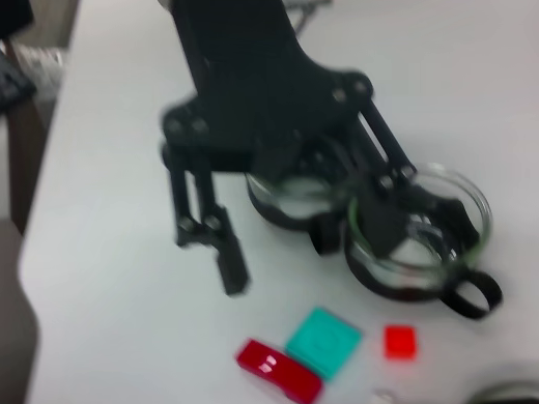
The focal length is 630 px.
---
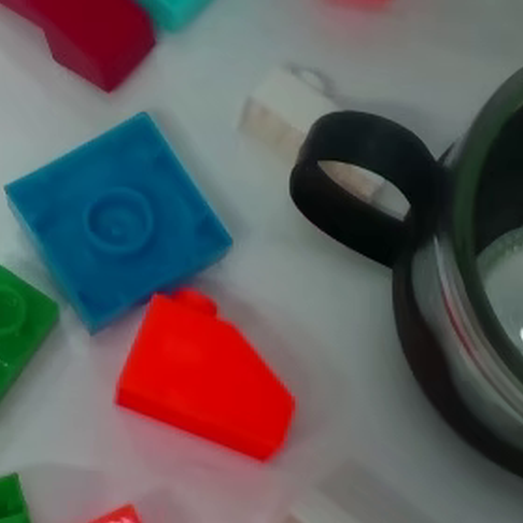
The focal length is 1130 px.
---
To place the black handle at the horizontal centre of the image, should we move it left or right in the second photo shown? Left.
